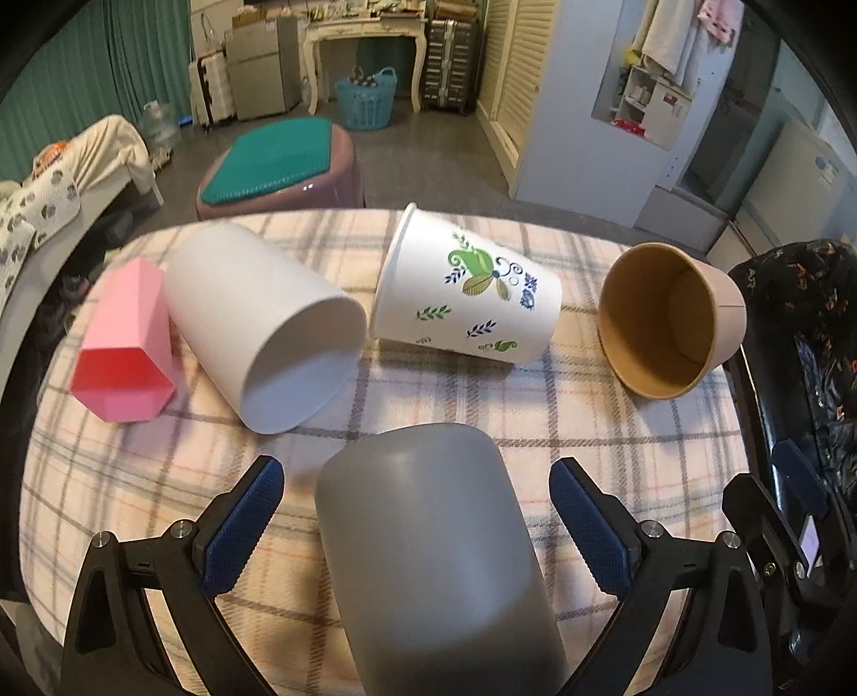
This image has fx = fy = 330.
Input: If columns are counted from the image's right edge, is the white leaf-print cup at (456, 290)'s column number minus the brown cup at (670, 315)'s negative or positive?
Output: Positive.
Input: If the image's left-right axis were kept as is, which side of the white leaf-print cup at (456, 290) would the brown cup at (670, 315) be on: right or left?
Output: Right.
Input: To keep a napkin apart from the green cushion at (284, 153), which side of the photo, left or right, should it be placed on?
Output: Right.
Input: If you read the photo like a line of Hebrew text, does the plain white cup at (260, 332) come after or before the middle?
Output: After.
